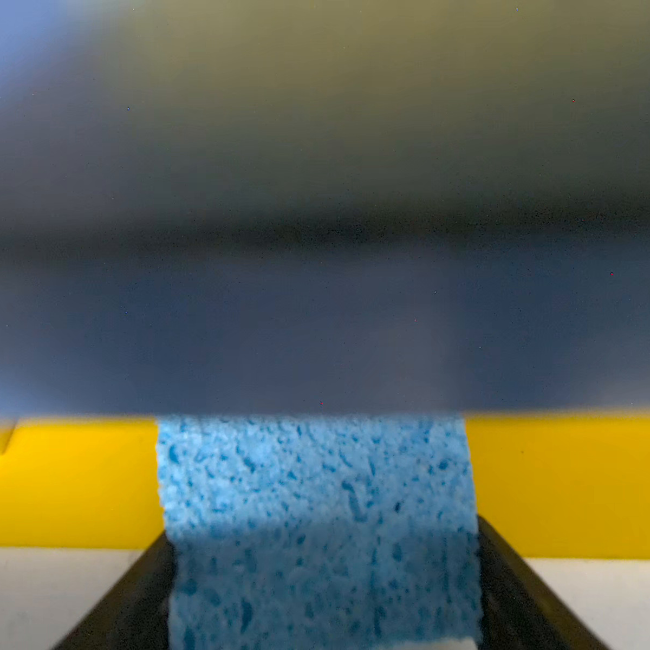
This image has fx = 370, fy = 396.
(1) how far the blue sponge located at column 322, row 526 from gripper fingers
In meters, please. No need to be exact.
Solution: Around 0.02 meters, I'd say.
